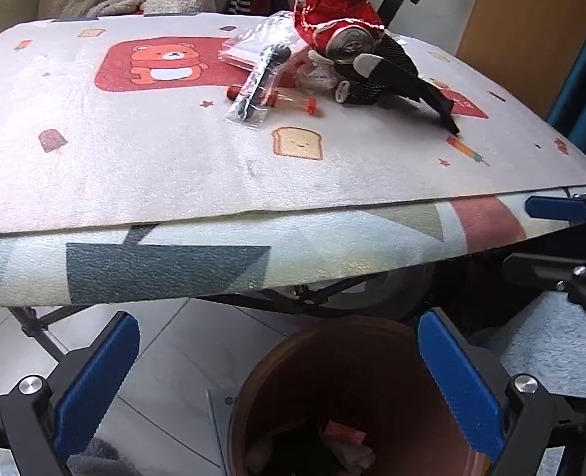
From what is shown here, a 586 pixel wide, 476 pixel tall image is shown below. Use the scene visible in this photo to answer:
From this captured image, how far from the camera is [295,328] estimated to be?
70.9 cm

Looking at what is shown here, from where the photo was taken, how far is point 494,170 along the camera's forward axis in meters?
0.31

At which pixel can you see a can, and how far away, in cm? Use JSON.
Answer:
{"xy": [348, 46], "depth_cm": 29.5}

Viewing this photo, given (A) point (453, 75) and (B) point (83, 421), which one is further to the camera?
(A) point (453, 75)

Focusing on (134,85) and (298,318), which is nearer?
(134,85)

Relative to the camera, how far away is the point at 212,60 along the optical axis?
14.28 inches

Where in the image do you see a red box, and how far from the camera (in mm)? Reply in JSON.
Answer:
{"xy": [344, 433], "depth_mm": 414}

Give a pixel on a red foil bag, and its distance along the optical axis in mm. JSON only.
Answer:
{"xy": [335, 9], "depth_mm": 315}

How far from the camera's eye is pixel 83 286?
6.36 inches

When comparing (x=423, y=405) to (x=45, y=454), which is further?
(x=423, y=405)

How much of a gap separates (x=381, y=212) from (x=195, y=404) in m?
0.52

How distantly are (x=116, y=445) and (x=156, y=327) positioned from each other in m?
0.26

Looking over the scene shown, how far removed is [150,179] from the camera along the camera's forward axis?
21.2 cm

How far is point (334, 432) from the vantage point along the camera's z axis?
41.6cm

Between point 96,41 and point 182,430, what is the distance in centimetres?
64.2

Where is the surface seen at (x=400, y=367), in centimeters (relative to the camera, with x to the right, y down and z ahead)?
(12.9, 15.5, 38.1)

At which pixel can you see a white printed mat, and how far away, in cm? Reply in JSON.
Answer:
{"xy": [144, 153], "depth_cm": 22.8}

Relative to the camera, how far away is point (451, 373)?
89mm

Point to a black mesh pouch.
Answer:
(397, 75)

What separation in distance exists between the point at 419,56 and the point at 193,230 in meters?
0.58

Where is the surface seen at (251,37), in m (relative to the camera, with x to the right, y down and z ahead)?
(-0.048, -0.237, 0.361)

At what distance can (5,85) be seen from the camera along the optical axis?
26.3cm

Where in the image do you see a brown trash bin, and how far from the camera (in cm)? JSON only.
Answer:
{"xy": [419, 467], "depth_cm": 33.4}
